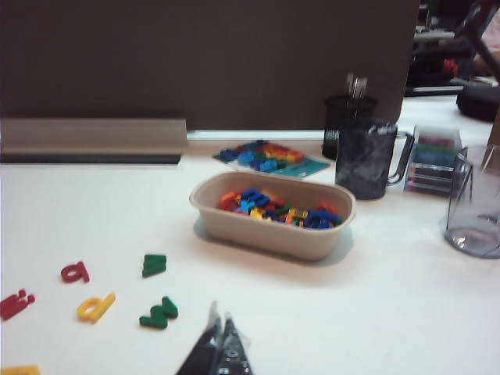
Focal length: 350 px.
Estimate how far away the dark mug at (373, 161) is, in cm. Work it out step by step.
Actual size ≈ 11.5 cm
Edges: (369, 198), (378, 119)
Apparent size = √((378 - 369)² + (198 - 119)²) = 80 px
Depth = focal length × actual size / apparent size = 350 × 11.5 / 80 = 50.3 cm
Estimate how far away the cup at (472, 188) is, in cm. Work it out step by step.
Actual size ≈ 12.0 cm
Edges: (472, 147), (472, 255)
Apparent size = 255 - 147 = 108 px
Depth = focal length × actual size / apparent size = 350 × 12.0 / 108 = 38.9 cm
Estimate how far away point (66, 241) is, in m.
0.417
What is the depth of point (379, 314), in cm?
31.4
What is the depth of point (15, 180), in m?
0.569
